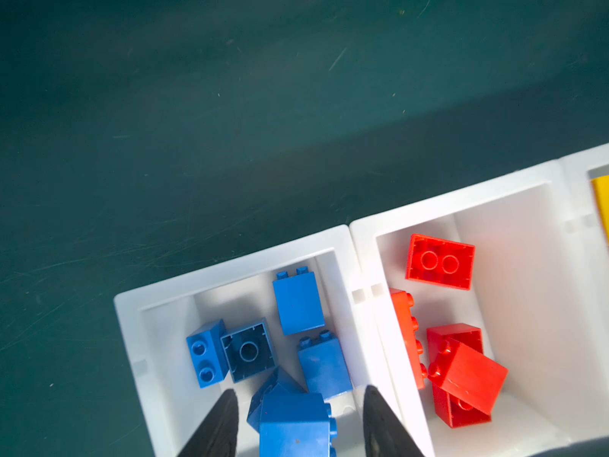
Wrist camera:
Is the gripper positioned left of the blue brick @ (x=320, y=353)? yes
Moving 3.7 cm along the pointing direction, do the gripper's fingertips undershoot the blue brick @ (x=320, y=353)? yes
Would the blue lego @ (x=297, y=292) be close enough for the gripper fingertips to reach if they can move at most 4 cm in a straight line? no
